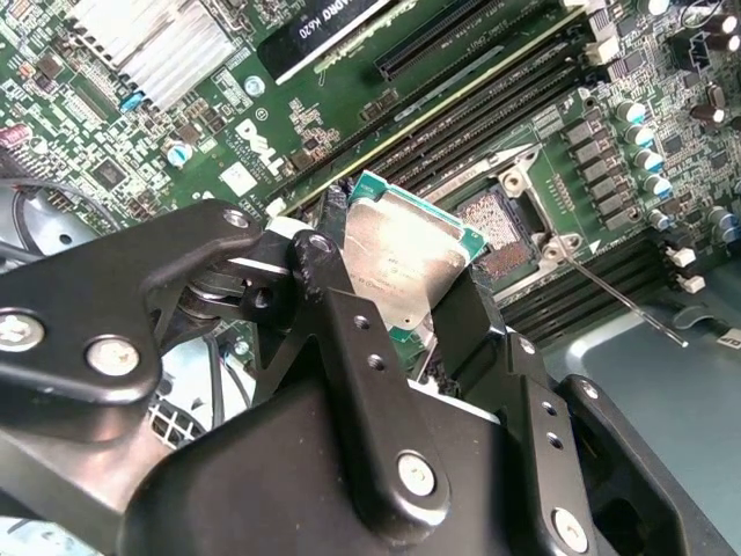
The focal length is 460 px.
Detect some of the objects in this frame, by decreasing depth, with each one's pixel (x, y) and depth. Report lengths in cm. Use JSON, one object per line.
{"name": "green motherboard", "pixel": [601, 126], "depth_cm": 20.4}
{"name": "silver metal heatsink", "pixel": [166, 48], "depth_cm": 17.2}

